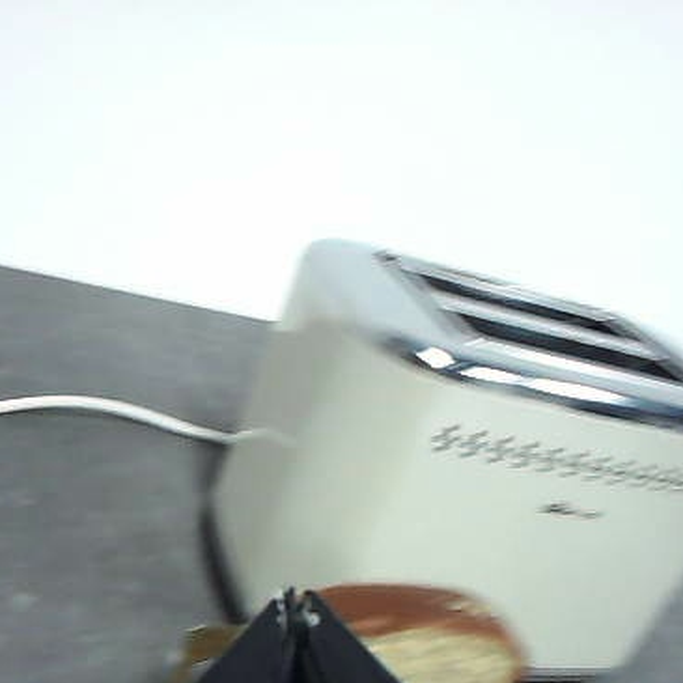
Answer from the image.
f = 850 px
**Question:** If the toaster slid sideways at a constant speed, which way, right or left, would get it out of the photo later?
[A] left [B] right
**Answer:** A

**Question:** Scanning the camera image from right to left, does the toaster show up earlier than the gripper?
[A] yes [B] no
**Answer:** A

